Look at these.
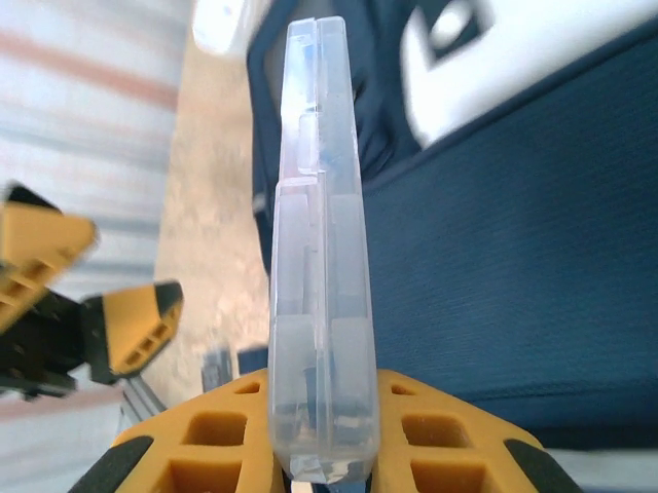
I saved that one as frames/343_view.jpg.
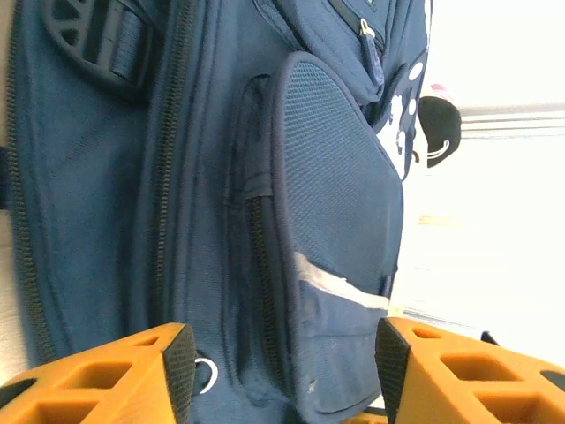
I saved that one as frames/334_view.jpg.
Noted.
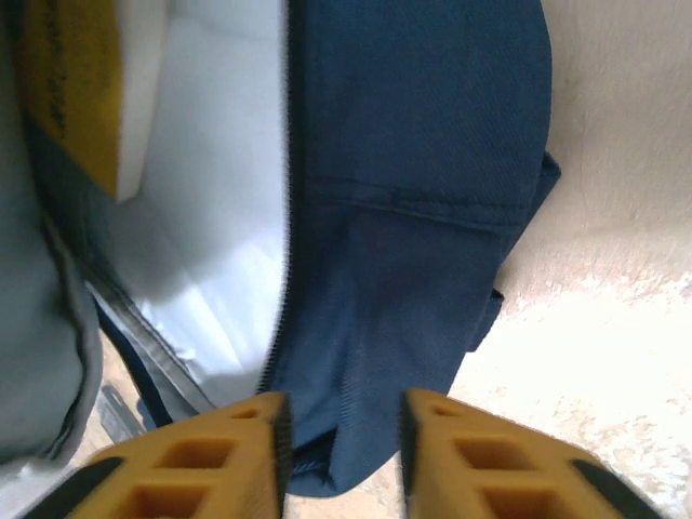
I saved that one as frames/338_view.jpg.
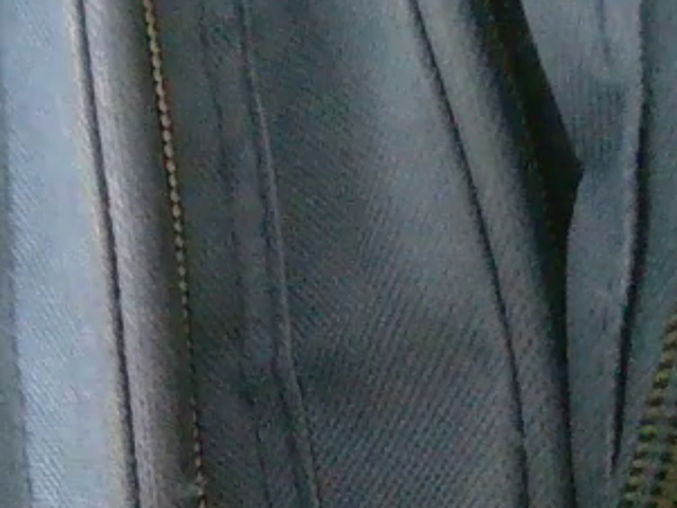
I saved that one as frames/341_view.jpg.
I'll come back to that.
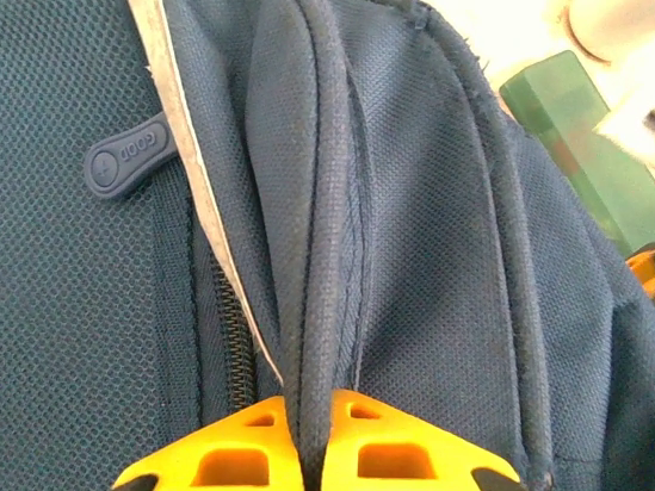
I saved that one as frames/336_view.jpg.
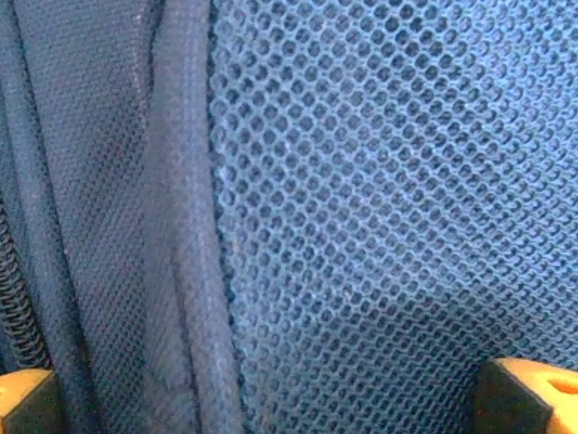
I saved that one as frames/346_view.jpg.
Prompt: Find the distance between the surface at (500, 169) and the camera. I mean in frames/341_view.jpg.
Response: Maybe 94 millimetres.

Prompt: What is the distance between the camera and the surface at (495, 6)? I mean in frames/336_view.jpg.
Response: Roughly 415 millimetres.

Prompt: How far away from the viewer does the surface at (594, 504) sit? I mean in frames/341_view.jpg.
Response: That's 93 millimetres.

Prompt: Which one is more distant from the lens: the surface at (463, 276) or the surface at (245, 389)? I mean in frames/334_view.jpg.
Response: The surface at (463, 276) is further.

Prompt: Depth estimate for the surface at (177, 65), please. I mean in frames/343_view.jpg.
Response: It's about 673 millimetres away.

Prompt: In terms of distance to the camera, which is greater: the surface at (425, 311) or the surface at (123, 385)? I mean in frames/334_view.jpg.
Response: The surface at (425, 311) lies farther out.

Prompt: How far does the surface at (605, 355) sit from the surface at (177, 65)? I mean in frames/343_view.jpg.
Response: ~734 millimetres

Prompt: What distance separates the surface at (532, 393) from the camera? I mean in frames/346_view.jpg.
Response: Estimated at 80 millimetres.

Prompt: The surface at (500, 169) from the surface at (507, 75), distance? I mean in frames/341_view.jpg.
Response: My estimate is 10 millimetres.

